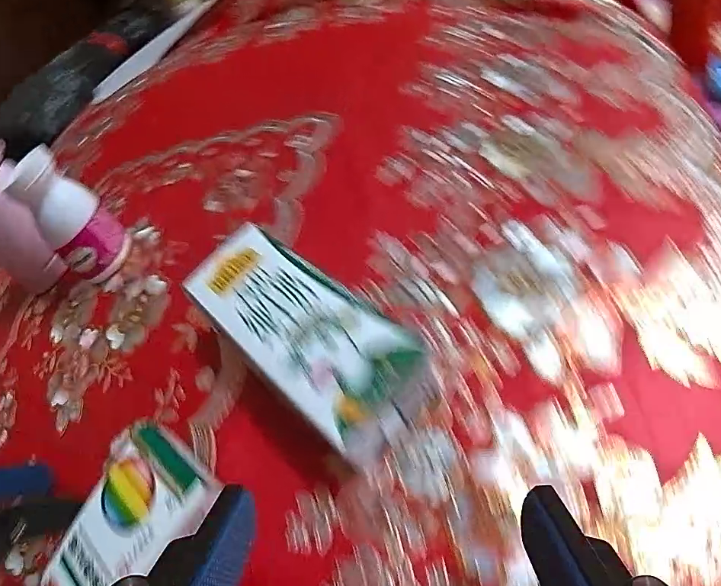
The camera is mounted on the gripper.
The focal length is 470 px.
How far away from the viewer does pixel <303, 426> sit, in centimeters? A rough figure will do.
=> 20 centimeters
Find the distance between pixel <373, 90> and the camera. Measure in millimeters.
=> 361 millimeters
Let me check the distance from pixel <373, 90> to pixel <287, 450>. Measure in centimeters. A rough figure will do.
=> 29 centimeters
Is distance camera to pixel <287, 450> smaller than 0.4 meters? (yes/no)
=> Yes
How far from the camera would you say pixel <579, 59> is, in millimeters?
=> 325 millimeters
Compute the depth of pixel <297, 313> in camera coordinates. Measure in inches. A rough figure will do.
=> 7 inches
